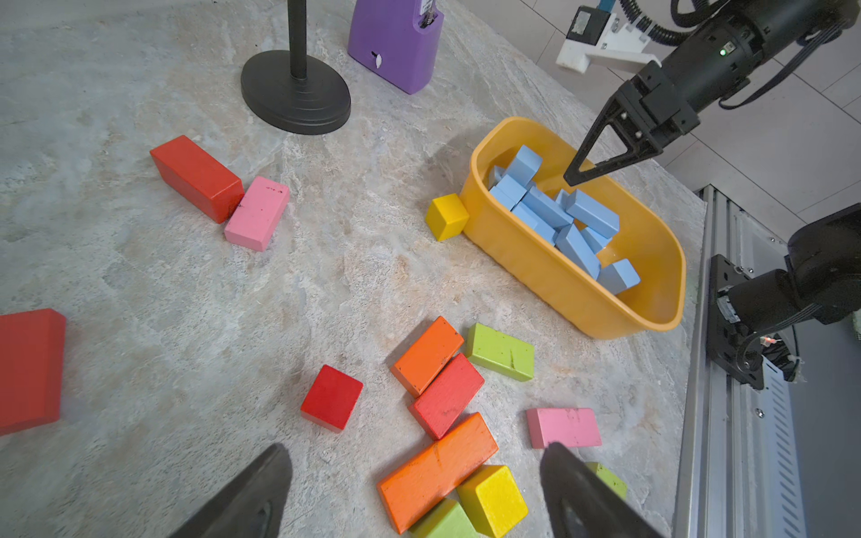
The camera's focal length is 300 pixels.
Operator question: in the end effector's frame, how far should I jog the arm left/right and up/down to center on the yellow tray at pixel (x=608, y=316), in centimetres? 17.3 cm right; 6.5 cm down
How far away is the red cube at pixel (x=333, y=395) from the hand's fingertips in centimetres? 10.5 cm
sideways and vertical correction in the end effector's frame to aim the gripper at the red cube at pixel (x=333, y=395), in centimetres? 5.3 cm left; 5.5 cm down
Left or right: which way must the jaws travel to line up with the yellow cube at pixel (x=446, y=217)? right
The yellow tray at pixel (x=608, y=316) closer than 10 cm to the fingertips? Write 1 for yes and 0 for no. 0
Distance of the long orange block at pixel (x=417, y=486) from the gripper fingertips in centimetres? 12.1 cm
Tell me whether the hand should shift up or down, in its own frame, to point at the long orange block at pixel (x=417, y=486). down
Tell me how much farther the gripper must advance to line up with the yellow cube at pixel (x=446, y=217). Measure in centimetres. 21.4 cm
